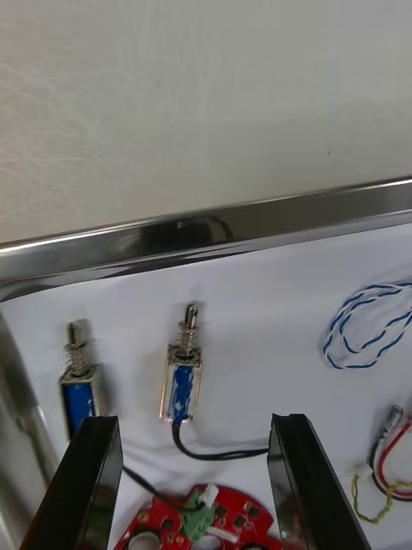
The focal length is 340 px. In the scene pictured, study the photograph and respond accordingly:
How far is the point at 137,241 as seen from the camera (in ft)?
0.359

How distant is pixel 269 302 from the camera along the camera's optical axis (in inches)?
5.98

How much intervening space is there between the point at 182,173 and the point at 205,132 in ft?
0.059

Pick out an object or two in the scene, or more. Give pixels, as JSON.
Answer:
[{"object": "black cable", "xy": [209, 457]}]

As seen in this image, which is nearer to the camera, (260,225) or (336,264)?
(260,225)

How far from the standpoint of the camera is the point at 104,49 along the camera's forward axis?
121mm

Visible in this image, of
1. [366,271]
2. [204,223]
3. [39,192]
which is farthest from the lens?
[366,271]

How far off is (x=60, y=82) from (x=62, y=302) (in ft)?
0.278

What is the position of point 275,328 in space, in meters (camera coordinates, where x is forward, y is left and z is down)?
(0.156, -0.036, 0.029)

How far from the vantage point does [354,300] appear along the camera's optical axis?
157 millimetres

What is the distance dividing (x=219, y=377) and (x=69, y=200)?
0.336 ft

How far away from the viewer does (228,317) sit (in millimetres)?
152

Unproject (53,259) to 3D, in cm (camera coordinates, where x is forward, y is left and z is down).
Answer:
(10.8, 4.6, -0.2)

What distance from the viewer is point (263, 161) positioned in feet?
0.452

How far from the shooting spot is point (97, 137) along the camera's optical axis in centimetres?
12.8

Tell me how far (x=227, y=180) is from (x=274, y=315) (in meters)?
0.064

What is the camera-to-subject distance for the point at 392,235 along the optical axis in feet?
0.493

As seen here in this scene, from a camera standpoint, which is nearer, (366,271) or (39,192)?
(39,192)
